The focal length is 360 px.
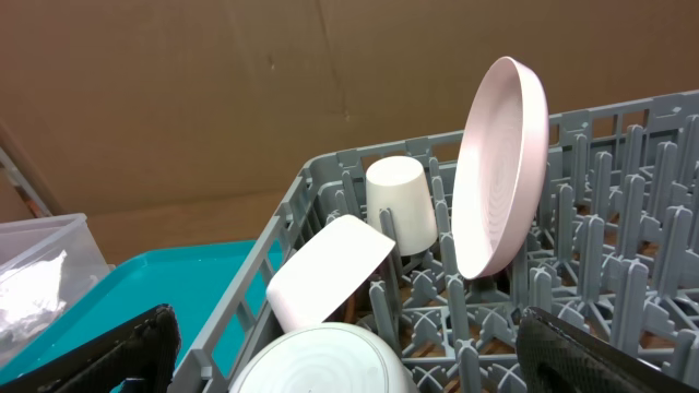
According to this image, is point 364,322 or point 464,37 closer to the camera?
point 364,322

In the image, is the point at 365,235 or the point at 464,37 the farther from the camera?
the point at 464,37

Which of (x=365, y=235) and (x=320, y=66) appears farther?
(x=320, y=66)

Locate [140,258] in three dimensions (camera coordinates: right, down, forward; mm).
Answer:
(-313, 96, 534)

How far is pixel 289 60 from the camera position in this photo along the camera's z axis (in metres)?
0.573

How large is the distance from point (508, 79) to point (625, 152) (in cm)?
19.7

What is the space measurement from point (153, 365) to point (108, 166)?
2.740 ft

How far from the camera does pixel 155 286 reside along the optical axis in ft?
1.577

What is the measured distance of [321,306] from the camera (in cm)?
24.1

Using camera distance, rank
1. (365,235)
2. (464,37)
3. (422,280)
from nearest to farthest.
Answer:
(365,235) < (422,280) < (464,37)

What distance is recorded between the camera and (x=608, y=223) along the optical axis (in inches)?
13.63

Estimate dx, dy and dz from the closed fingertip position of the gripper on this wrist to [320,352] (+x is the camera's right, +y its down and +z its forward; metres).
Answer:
(-0.015, 0.055, 0.106)

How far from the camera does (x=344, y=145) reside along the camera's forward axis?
62.5cm

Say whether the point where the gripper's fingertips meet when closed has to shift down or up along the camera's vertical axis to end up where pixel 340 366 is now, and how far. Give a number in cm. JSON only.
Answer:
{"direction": "down", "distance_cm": 5.8}

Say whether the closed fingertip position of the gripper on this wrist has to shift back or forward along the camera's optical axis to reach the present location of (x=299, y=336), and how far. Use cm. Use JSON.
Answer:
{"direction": "forward", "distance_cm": 11.9}

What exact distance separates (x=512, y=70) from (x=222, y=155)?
55.7 cm

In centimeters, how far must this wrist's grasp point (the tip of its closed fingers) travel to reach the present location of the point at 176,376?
16.1

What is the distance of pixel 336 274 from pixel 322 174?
0.831 ft

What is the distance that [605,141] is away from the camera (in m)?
0.419

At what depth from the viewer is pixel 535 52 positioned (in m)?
0.502

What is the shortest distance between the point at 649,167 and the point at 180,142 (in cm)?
73.9

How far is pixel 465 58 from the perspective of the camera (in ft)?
1.711

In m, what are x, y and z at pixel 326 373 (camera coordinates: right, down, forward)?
(-0.011, 0.095, 0.188)

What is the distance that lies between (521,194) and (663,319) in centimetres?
14.2

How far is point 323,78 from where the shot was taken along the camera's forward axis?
1.889 ft

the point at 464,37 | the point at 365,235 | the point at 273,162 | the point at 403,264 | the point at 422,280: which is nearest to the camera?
the point at 365,235

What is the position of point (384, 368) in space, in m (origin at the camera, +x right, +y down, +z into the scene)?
(0.020, 0.092, 0.187)
